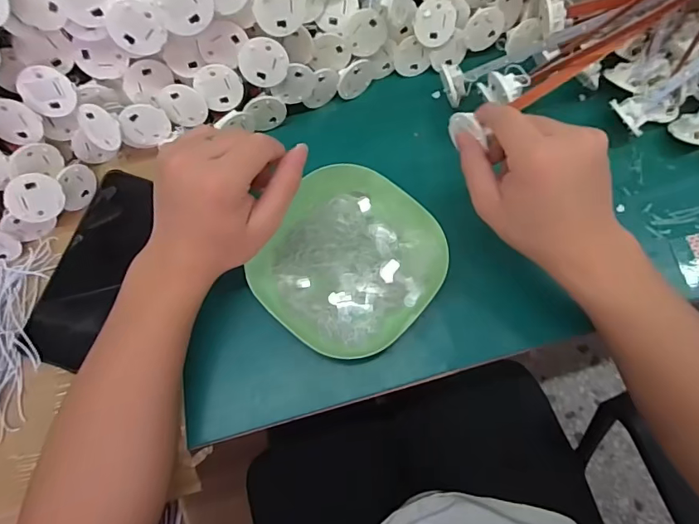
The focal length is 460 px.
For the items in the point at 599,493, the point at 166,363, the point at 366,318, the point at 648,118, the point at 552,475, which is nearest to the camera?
the point at 166,363

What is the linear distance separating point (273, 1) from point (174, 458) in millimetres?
339

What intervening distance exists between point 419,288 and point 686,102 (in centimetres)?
29.9

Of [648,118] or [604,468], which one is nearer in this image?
[648,118]

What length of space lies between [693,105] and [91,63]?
1.670ft

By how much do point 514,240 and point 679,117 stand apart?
23.3 centimetres

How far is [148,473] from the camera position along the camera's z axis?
0.31 m

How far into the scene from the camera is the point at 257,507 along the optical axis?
644 millimetres

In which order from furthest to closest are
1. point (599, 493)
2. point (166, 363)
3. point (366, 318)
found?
point (599, 493) → point (366, 318) → point (166, 363)

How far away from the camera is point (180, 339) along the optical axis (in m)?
0.32

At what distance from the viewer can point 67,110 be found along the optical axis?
36.5 centimetres

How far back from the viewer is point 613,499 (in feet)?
3.32

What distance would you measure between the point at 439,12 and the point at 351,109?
0.361 feet

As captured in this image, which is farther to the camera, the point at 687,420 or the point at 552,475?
the point at 552,475

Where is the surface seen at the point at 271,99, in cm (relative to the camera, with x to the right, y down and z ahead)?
(-6.7, -14.0, 39.8)

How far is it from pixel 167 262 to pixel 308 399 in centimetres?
14.9

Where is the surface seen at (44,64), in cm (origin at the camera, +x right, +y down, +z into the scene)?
(-23.2, -15.1, 35.3)

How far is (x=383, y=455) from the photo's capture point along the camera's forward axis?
2.334ft

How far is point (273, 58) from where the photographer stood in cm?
36.7

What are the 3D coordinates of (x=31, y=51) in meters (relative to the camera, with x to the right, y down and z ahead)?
(-0.238, -0.157, 0.346)

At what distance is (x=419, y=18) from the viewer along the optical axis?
40.0cm

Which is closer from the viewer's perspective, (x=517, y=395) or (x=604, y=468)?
(x=517, y=395)

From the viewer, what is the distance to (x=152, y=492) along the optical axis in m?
0.32
